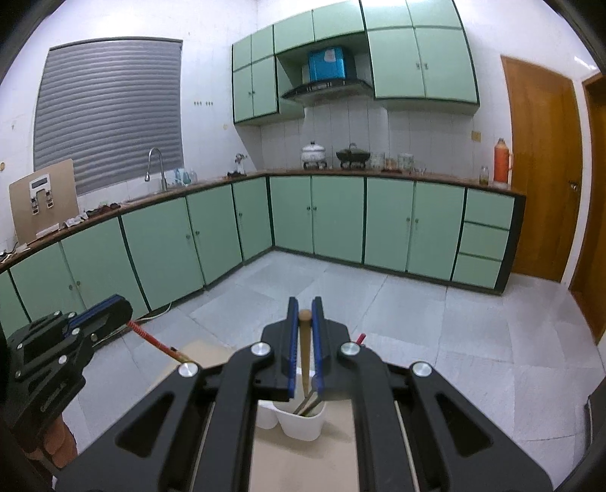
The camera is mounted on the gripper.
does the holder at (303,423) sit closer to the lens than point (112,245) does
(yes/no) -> yes
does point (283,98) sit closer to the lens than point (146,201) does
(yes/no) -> no
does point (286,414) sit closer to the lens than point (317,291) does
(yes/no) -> yes
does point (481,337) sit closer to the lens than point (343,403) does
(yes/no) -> no
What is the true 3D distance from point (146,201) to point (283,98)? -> 150 cm
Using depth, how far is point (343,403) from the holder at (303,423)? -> 14 cm
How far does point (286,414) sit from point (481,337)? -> 134 cm
